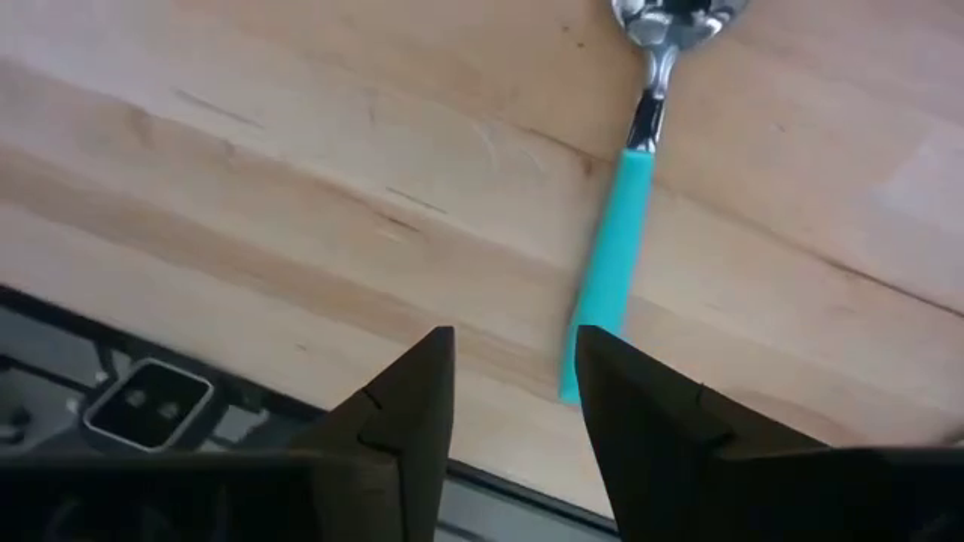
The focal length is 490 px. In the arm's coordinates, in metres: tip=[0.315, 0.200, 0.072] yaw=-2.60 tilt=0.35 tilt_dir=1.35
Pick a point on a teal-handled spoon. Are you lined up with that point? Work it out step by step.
Teal-handled spoon: at (618, 256)
Where the gripper would land: (564, 195)
Gap right in the picture ≈ 0.021 m
Gap up in the picture ≈ -0.020 m
Picture right, in the arm's axes = (cos(yaw), sin(yaw)) = (cos(-2.60), sin(-2.60)) = (-0.857, -0.516)
Picture up, in the arm's axes = (-sin(yaw), cos(yaw)) = (0.516, -0.857)
Move = gap right · picture right + gap up · picture up = 0.021 · (-0.857, -0.516) + (-0.020) · (0.516, -0.857) = (-0.028, 0.006) m
Goal = tip + move = (0.315, 0.200) + (-0.028, 0.006) = (0.287, 0.206) m
Length of the move = √((-0.028)² + 0.006²) = 0.029 m
Lined up (within 0.02 m)? 0.029 ≥ 0.02, so no
